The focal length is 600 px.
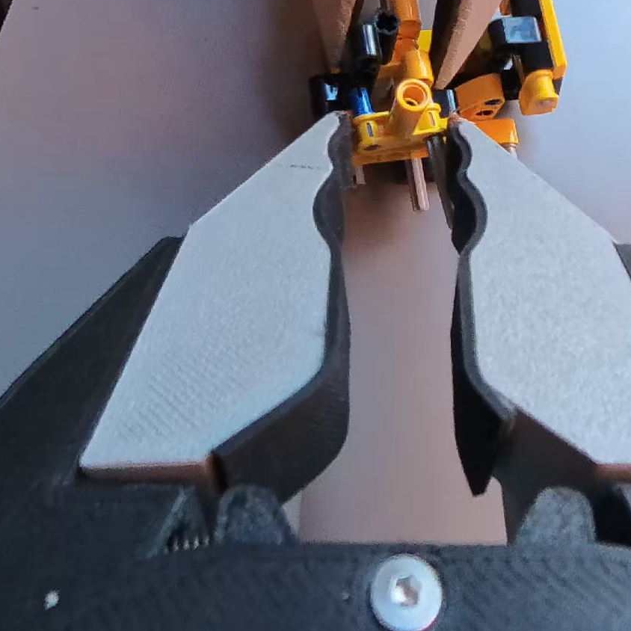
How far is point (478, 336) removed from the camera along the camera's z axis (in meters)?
0.08

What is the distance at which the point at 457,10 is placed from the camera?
0.432ft

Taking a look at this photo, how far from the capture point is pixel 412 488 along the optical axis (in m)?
0.17

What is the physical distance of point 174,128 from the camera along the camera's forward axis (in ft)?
0.59

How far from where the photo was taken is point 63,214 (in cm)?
17.7

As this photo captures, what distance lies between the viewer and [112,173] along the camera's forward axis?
0.18 meters
